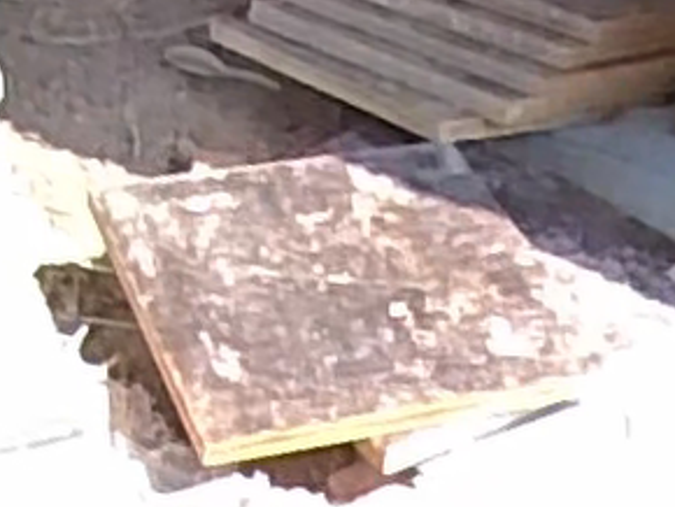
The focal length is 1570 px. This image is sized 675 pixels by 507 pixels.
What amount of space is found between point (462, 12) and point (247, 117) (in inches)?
6.81

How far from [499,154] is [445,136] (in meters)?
0.051

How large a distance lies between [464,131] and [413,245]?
125 mm

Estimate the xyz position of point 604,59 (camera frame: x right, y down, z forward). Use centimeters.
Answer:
(18.3, -13.3, 109.1)

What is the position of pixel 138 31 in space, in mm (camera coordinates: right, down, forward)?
(-159, -176, 1271)

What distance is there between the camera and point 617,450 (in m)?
0.864

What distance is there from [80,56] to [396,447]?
0.523m

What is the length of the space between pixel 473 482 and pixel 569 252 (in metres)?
0.190

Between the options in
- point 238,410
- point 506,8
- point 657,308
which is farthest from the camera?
point 506,8

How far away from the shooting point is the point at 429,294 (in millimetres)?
898

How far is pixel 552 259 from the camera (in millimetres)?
951

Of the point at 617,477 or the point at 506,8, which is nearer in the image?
the point at 617,477

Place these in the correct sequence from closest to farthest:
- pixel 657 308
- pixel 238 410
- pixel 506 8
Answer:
pixel 238 410
pixel 657 308
pixel 506 8

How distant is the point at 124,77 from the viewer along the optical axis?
1210 millimetres

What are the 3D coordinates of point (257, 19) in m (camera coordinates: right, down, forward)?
(-0.057, -0.165, 1.130)

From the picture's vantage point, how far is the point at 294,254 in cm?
91.8

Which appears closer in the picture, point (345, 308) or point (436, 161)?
point (345, 308)

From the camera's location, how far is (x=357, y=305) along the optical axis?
88.3 cm

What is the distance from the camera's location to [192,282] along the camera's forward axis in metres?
0.883

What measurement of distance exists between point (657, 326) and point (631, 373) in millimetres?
48

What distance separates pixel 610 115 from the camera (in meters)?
1.103

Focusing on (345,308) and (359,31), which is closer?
(345,308)

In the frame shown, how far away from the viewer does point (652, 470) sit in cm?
85.6
